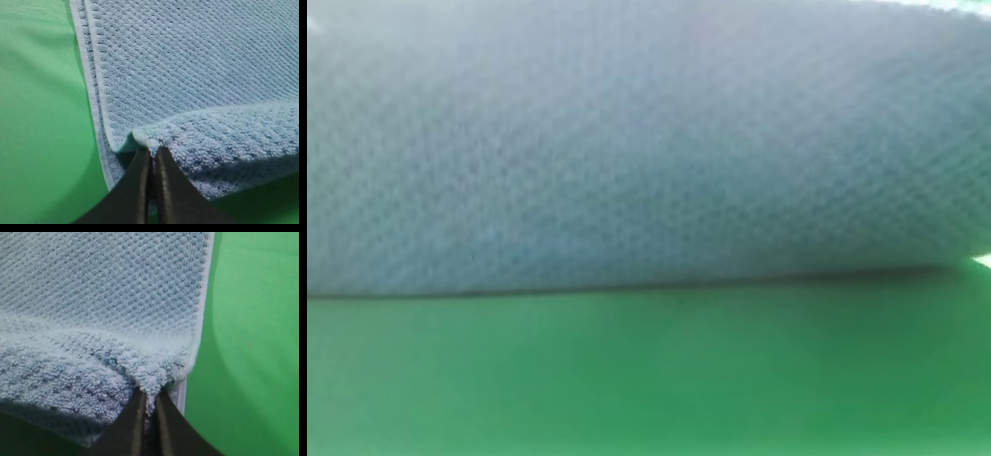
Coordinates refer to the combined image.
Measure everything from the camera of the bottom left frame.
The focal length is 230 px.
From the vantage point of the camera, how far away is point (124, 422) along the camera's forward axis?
0.085 meters

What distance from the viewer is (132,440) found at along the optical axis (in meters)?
0.073

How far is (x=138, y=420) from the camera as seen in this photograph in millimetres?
86

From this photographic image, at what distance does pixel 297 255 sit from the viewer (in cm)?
24.0

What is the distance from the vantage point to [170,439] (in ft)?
0.242

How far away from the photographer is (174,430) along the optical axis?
0.080 m

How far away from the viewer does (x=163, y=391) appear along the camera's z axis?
11.1 centimetres

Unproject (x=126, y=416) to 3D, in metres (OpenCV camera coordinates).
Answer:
(-0.009, 0.030, 0.089)

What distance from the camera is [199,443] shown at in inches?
2.87

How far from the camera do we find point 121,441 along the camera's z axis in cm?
7.3
